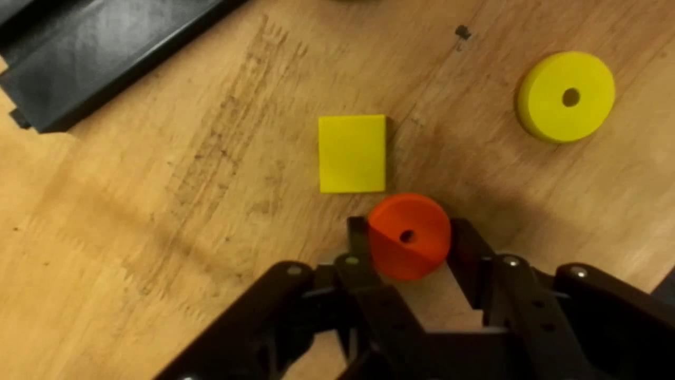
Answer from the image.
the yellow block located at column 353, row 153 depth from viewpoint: 6.3 in.
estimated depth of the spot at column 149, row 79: 6.3 in.
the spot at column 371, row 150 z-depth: 6.3 in.
